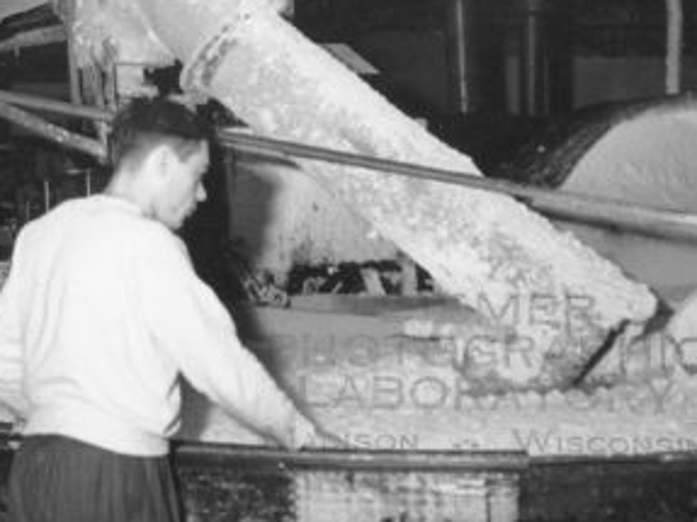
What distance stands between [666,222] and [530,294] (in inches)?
17.4

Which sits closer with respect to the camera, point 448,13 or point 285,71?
point 285,71

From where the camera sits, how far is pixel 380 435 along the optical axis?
3.46 meters

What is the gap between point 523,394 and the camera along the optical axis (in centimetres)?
377

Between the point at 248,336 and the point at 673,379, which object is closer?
the point at 673,379

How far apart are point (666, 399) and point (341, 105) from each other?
1453 millimetres

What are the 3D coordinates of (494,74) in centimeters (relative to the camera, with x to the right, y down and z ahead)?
(103, -132, 825)

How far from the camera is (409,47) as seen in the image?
13.6 m

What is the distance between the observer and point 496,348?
3.61m

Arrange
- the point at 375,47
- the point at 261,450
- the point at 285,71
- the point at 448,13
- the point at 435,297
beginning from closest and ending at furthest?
1. the point at 261,450
2. the point at 285,71
3. the point at 435,297
4. the point at 448,13
5. the point at 375,47

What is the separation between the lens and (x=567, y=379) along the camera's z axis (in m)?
3.65

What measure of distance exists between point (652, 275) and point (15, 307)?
344 centimetres

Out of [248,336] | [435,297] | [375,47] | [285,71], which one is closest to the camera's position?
[285,71]

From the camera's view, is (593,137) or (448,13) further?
(448,13)

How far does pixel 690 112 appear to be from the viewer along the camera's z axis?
5590 millimetres

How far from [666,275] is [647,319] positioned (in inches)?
83.9

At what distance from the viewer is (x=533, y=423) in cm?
356

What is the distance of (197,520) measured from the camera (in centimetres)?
308

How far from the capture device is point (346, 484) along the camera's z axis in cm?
299

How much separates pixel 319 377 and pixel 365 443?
93 centimetres

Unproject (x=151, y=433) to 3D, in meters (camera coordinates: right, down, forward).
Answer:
(-0.45, 0.39, 2.65)

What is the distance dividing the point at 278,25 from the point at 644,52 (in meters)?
11.3

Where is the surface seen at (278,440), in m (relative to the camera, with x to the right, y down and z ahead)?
(-0.17, 0.44, 2.90)
